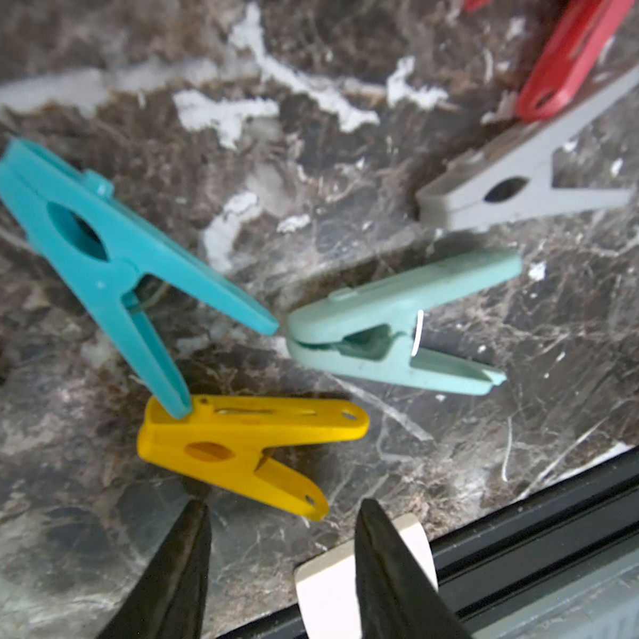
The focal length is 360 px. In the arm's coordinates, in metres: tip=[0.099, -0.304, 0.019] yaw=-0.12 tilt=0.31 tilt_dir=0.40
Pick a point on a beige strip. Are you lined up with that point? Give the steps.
Beige strip: pixel (330, 592)
Where the gripper would land: (280, 522)
Offset right in the picture ≈ 0.019 m
Offset up in the picture ≈ -0.042 m
Picture right, in the arm's axes = (cos(yaw), sin(yaw)) = (cos(-0.12), sin(-0.12)) = (0.993, -0.120)
Picture up, in the arm's axes = (-sin(yaw), cos(yaw)) = (0.120, 0.993)
Move = offset right · picture right + offset up · picture up = 0.019 · (0.993, -0.120) + (-0.042) · (0.120, 0.993) = (0.014, -0.044) m
Goal = tip + move = (0.099, -0.304) + (0.014, -0.044) = (0.113, -0.348) m
Distance to move = √(0.014² + (-0.044)²) = 0.046 m
Lined up (within 0.02 m)? 0.046 ≥ 0.02, so no
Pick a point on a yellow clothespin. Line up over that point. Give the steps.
Yellow clothespin: pixel (232, 442)
Where the gripper would land: (280, 522)
Offset right in the picture ≈ -0.012 m
Offset up in the picture ≈ 0.027 m
Picture right, in the arm's axes = (cos(yaw), sin(yaw)) = (cos(-0.12), sin(-0.12)) = (0.993, -0.120)
Picture up, in the arm's axes = (-sin(yaw), cos(yaw)) = (0.120, 0.993)
Move = offset right · picture right + offset up · picture up = -0.012 · (0.993, -0.120) + 0.027 · (0.120, 0.993) = (-0.009, 0.028) m
Goal = tip + move = (0.099, -0.304) + (-0.009, 0.028) = (0.090, -0.276) m
Distance to move = √((-0.009)² + 0.028²) = 0.029 m
Lined up already (within 0.02 m)? 0.029 ≥ 0.02, so no
